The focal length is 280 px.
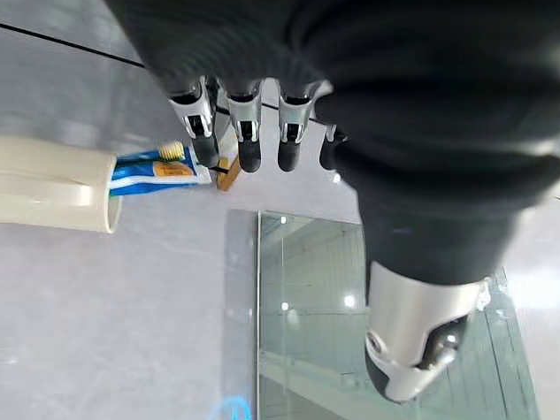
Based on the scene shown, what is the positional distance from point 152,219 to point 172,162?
4.07 inches

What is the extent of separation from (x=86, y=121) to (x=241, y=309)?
306 millimetres

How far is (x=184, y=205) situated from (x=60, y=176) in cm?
15.3

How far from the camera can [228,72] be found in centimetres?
8.0

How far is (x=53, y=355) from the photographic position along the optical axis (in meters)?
0.271

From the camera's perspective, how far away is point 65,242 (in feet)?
0.997

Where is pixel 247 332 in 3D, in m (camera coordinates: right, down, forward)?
(-0.043, 0.163, 0.356)

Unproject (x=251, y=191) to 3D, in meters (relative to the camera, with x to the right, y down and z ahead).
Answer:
(-0.044, -0.028, 0.424)

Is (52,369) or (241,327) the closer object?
(52,369)

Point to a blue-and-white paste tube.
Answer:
(156,171)

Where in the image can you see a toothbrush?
(172,150)

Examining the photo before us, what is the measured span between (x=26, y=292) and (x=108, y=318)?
3.16 inches

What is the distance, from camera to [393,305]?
0.234 ft

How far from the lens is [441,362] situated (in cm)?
7.4

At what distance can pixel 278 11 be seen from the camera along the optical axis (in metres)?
0.056

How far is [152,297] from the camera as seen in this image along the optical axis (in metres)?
0.324

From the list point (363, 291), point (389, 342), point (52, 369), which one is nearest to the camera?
point (389, 342)

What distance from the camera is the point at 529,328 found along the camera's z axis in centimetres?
52.8

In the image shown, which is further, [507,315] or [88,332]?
[507,315]
